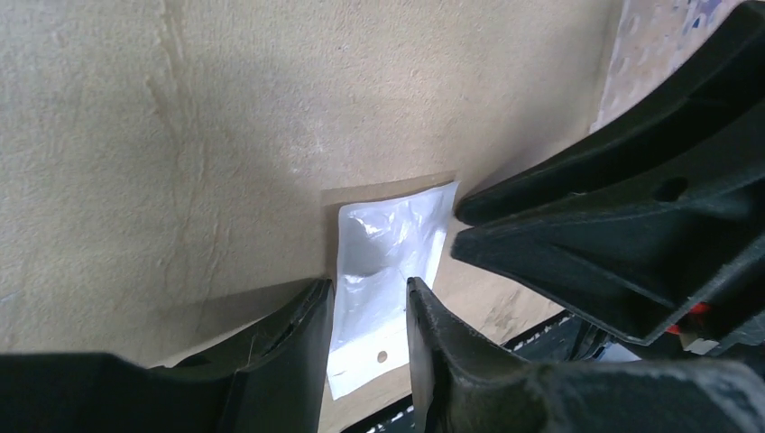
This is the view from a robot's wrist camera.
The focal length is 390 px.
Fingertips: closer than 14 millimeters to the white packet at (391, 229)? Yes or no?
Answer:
no
